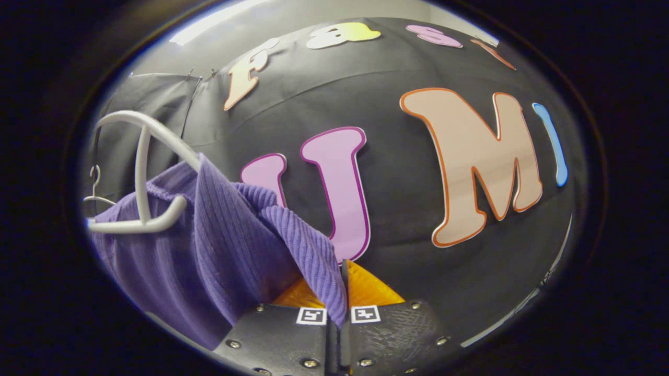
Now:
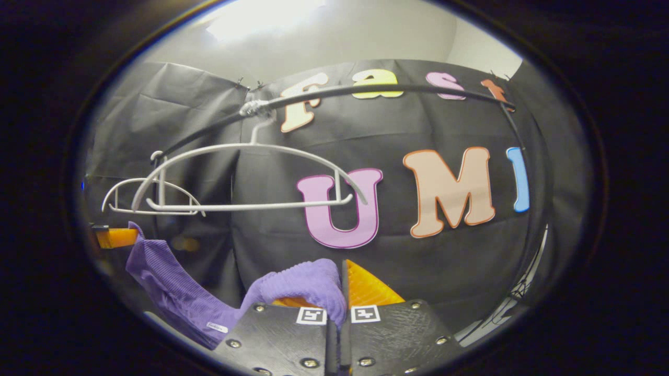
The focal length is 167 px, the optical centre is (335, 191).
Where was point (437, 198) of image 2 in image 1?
[473, 169]
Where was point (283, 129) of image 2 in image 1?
[225, 107]
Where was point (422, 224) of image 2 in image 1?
[451, 221]
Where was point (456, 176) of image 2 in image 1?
[494, 131]
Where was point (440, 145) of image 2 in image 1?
[454, 87]
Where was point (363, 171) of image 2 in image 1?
[331, 134]
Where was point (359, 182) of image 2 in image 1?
[326, 155]
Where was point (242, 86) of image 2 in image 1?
[192, 77]
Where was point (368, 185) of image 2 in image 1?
[342, 157]
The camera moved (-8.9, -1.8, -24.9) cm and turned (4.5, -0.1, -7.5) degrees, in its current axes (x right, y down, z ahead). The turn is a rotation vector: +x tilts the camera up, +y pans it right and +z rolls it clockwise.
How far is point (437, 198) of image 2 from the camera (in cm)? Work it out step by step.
In image 1: (473, 169)
Lens distortion: too large to triangulate
Depth by eye ≈ 45.5 cm
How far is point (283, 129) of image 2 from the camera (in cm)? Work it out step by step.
In image 1: (225, 107)
Lens distortion: too large to triangulate
Depth by eye ≈ 68.3 cm
